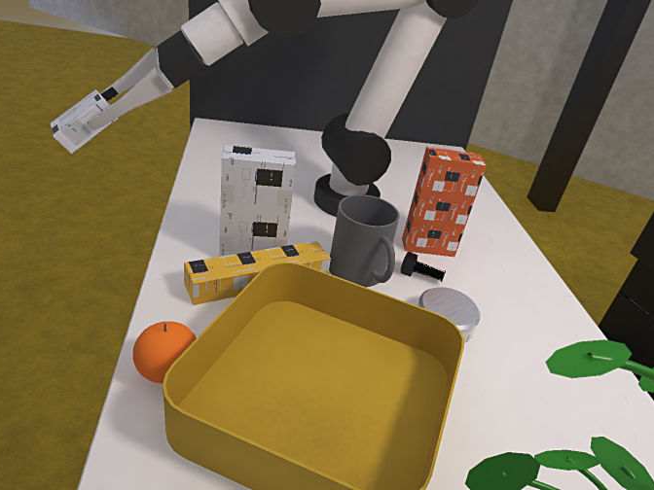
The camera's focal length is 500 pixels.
[INFO] depth to the bolt seen at (419, 268): 75 cm
[INFO] the box seen at (255, 198) camera range: 68 cm
[INFO] closer to viewer point (461, 305) vs point (197, 76): Point (461, 305)
